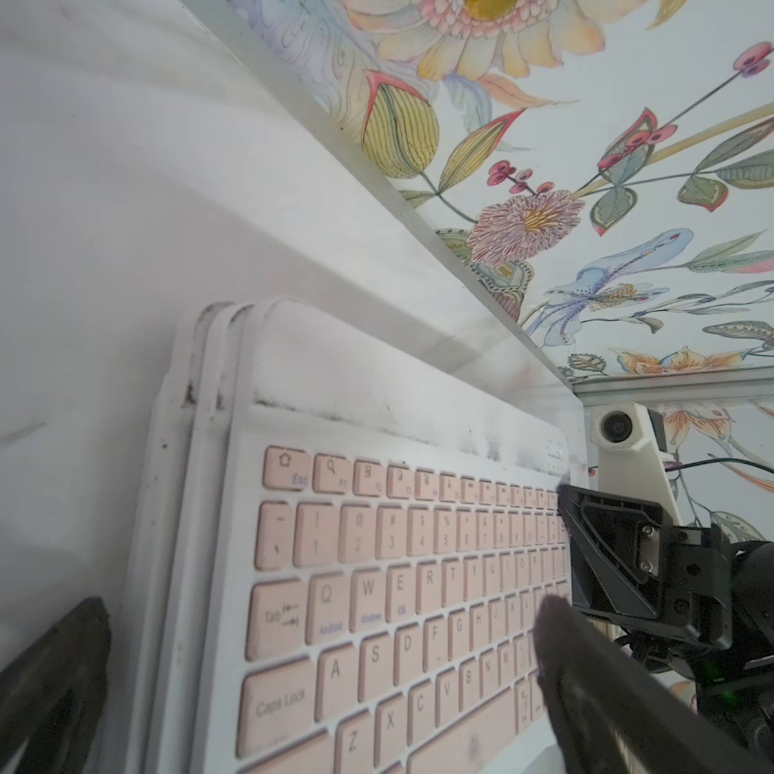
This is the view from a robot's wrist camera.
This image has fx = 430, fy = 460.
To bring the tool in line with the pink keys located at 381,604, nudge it right.
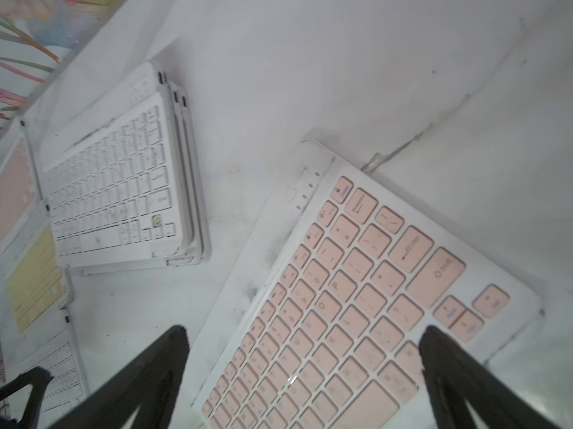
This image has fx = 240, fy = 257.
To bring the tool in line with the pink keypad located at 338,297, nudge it right.
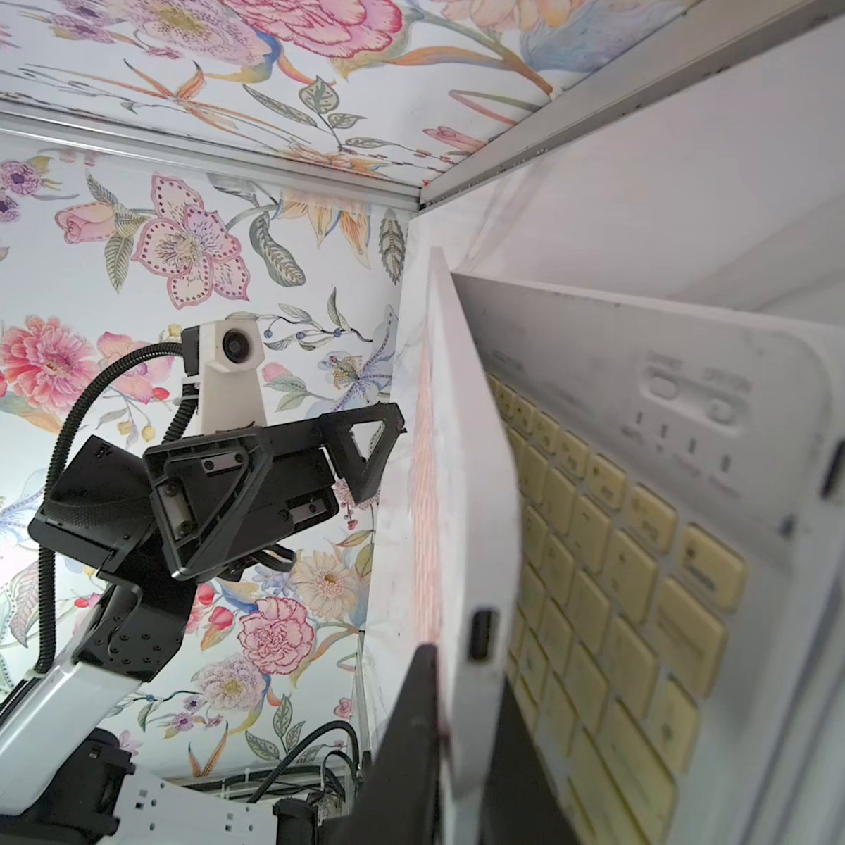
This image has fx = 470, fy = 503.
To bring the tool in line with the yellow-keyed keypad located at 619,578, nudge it right.
